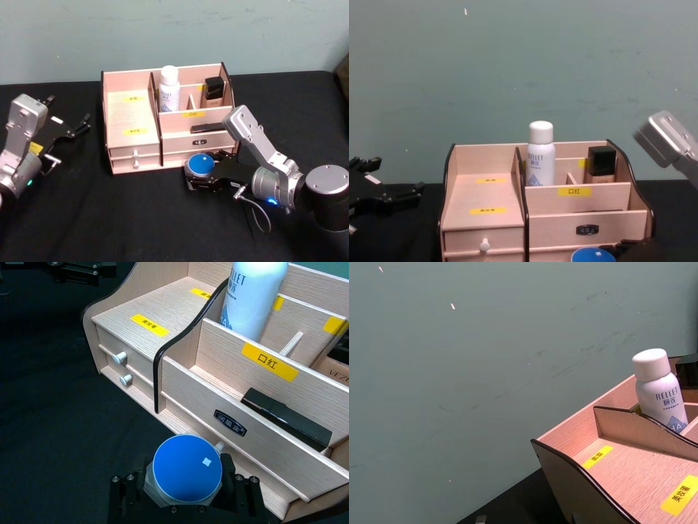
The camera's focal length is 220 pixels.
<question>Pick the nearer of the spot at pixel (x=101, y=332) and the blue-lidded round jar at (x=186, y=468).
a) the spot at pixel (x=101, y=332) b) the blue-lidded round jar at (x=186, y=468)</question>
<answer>b</answer>
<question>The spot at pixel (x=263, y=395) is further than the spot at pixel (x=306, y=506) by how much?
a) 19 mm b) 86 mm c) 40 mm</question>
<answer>c</answer>
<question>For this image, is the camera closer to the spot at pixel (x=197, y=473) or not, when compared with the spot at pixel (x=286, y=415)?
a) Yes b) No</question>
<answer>a</answer>
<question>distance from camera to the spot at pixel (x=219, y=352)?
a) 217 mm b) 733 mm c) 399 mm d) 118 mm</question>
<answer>a</answer>
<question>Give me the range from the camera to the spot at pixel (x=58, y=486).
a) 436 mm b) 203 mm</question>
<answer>b</answer>
